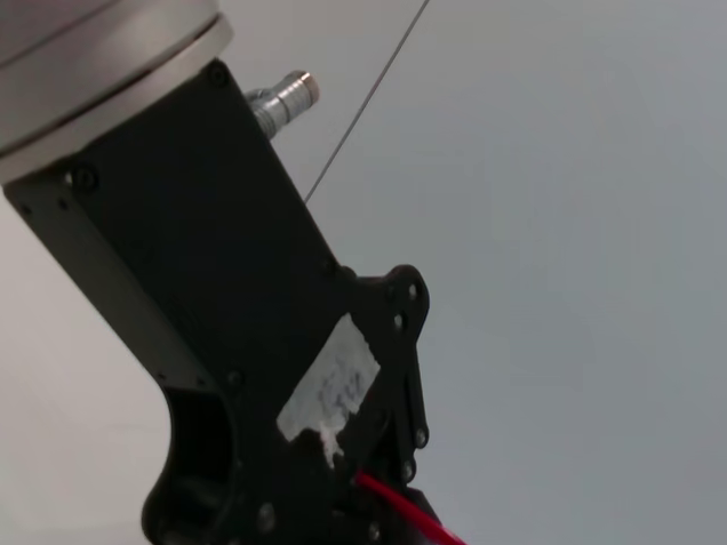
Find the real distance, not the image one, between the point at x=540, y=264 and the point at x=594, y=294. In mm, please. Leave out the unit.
33
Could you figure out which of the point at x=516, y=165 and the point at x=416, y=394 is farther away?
point at x=516, y=165
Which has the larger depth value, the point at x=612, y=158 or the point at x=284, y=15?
point at x=284, y=15
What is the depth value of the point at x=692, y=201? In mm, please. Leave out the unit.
344
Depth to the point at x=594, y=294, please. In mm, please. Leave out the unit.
357
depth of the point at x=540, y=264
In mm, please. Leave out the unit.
373
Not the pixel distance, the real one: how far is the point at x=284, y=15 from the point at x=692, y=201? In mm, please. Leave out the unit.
287
